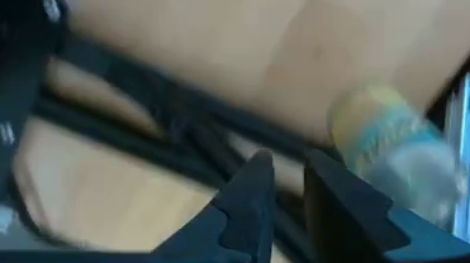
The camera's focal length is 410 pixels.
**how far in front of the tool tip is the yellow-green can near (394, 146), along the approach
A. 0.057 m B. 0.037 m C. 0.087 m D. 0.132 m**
D.

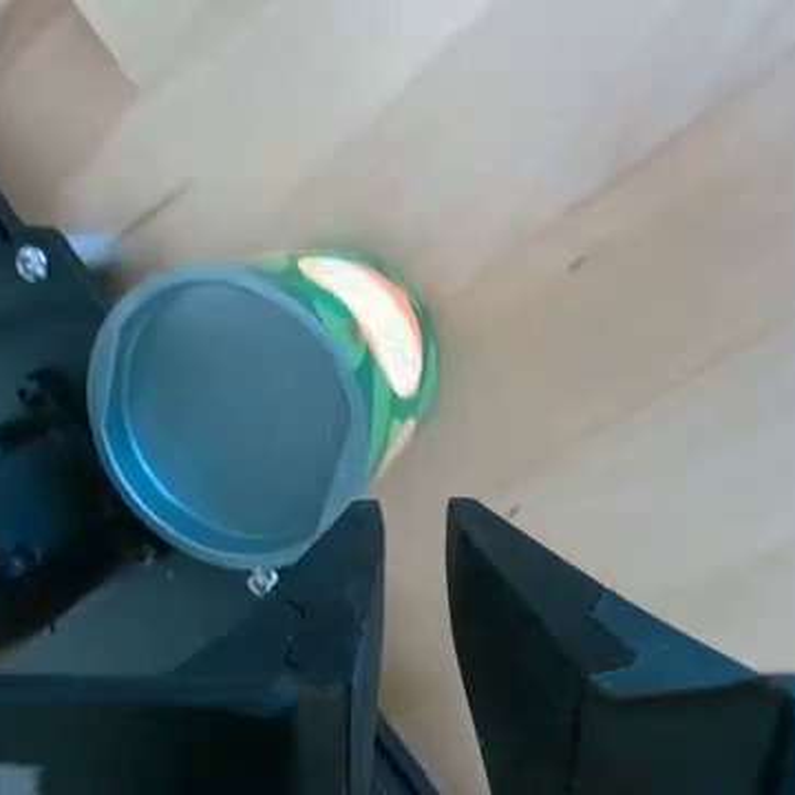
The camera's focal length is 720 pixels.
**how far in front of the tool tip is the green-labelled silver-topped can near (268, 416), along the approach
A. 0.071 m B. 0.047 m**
B.

